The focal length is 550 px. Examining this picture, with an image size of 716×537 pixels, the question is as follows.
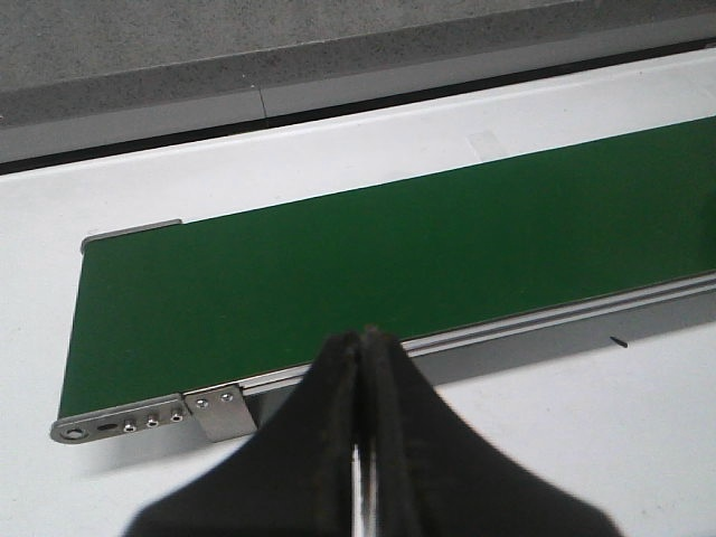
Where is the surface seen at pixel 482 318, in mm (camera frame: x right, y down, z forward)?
(81, 49, 359)

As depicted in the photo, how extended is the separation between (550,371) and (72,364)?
331 mm

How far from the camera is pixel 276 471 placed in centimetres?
6.6

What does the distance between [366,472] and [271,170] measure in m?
0.497

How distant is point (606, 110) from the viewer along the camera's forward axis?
0.609m

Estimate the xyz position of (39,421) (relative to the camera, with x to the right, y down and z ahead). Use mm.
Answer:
(-235, 131, 407)

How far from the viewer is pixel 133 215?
0.547 metres

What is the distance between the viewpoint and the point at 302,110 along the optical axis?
0.627m

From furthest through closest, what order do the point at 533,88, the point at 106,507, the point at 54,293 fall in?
the point at 533,88
the point at 54,293
the point at 106,507

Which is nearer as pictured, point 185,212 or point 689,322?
point 689,322

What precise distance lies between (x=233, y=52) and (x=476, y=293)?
35.9cm

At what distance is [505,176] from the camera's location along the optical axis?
448 millimetres

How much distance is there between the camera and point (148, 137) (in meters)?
0.612

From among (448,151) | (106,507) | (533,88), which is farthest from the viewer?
(533,88)

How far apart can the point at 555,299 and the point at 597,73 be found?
16.04 inches

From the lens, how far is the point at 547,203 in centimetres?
42.4

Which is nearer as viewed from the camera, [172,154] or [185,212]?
[185,212]

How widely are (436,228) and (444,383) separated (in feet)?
0.377

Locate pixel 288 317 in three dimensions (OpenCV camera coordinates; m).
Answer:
(-0.048, 0.050, 0.372)

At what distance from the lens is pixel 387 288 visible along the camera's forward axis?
1.252 feet

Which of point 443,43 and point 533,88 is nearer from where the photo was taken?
point 443,43

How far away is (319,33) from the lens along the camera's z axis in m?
0.570

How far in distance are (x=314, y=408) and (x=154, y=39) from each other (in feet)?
1.921
